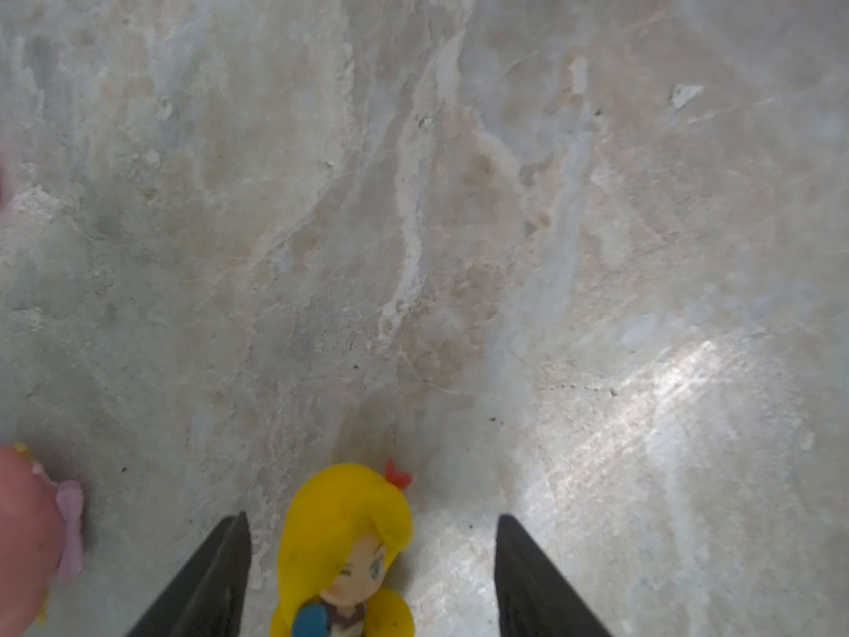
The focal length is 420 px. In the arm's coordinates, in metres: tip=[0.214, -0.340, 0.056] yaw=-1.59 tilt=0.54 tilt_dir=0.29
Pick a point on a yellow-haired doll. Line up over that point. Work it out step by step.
Yellow-haired doll: pixel (342, 621)
Spot straight below the gripper: (380, 502)
Offset right in the image ≈ -0.011 m
Offset up in the image ≈ -0.032 m
Image right, in the arm's axes = (cos(yaw), sin(yaw)) = (cos(-1.59), sin(-1.59)) = (-0.019, -1.000)
Image up, in the arm's axes = (-sin(yaw), cos(yaw)) = (1.000, -0.019)
Move = offset right × image right + offset up × image up = -0.011 × (-0.019, -1.000) + (-0.032) × (1.000, -0.019) = (-0.032, 0.012) m
Goal = tip + move = (0.214, -0.340) + (-0.032, 0.012) = (0.182, -0.328) m
Length of the move = √((-0.032)² + 0.012²) = 0.034 m
Lined up already (within 0.02 m)? 0.034 ≥ 0.02, so no
